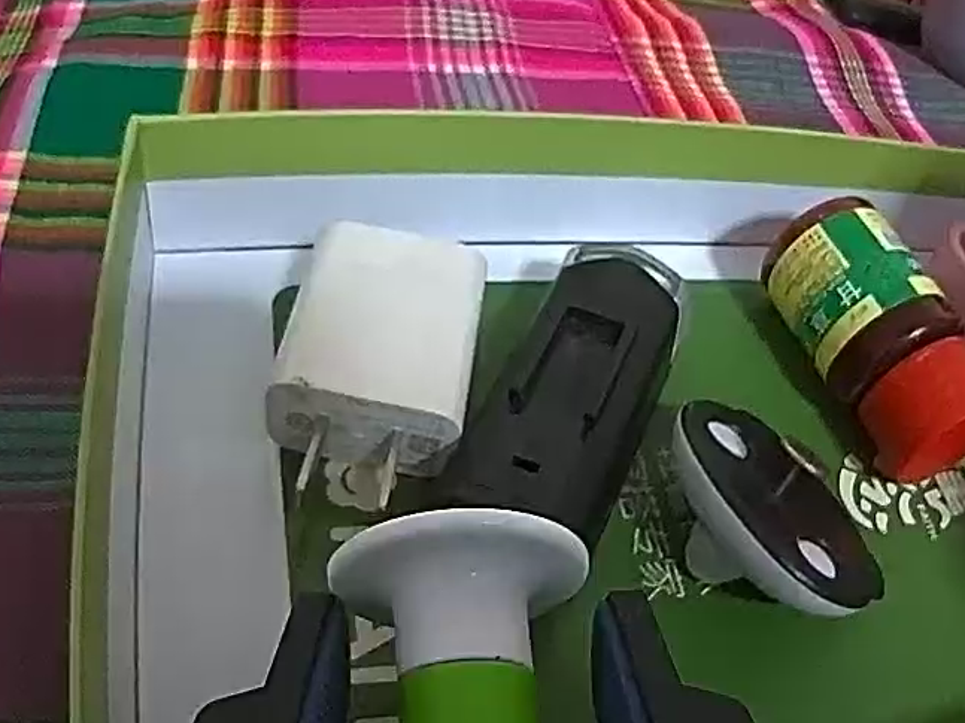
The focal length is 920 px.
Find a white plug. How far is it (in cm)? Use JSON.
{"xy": [369, 388], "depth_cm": 14.5}
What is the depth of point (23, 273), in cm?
17.6
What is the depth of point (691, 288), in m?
0.198
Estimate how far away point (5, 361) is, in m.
0.162
